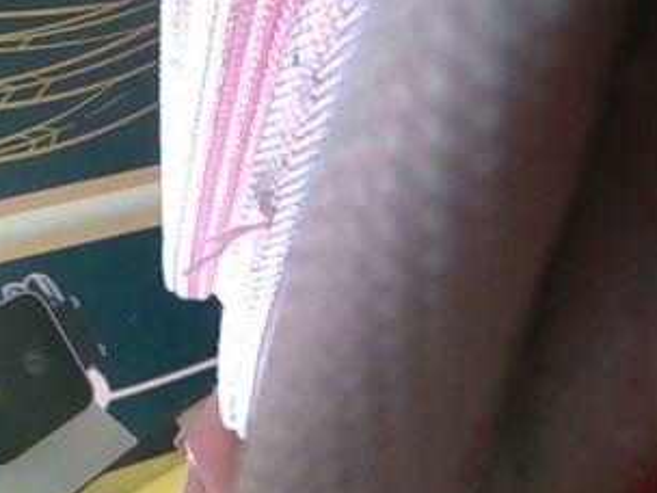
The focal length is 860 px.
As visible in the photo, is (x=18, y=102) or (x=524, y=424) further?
(x=18, y=102)

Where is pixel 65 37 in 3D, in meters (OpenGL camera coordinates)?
(-0.176, 0.139, -0.569)

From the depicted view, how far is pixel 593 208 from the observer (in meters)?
0.051

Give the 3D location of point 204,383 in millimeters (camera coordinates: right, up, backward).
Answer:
(-95, -105, -644)

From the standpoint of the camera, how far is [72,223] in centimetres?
59.5

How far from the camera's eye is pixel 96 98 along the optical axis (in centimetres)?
58.1

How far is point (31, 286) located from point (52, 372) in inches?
14.36

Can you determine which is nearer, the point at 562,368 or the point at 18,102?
the point at 562,368

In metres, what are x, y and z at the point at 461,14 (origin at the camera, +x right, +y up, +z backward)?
(0.007, 0.012, -0.044)

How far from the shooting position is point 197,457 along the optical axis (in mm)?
182

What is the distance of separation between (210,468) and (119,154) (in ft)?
1.456

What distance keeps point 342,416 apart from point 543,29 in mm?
24

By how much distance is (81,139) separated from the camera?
585 mm

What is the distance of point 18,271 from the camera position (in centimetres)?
59.1

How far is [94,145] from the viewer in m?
0.588

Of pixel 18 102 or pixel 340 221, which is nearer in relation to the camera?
pixel 340 221

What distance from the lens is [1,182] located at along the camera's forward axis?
1.894 ft

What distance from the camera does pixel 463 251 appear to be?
4.8 centimetres

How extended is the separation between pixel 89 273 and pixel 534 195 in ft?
1.924
